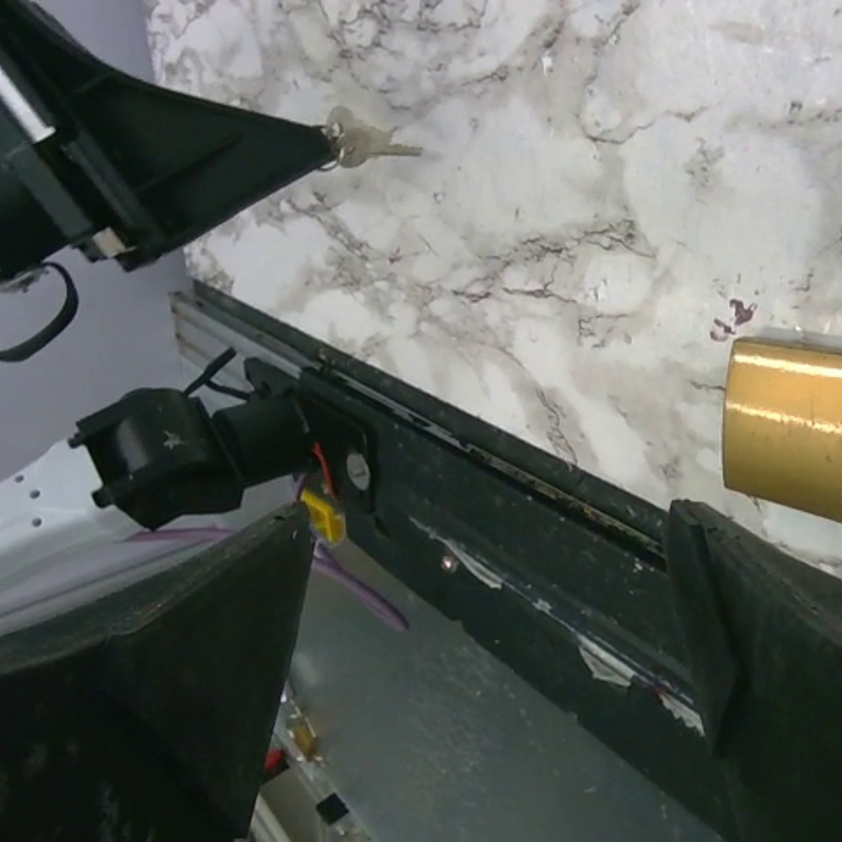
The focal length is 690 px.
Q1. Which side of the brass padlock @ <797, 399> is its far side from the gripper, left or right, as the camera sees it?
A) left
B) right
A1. B) right

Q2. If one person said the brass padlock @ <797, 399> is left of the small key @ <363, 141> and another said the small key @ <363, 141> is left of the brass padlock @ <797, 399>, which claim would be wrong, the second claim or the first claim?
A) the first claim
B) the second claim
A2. A) the first claim

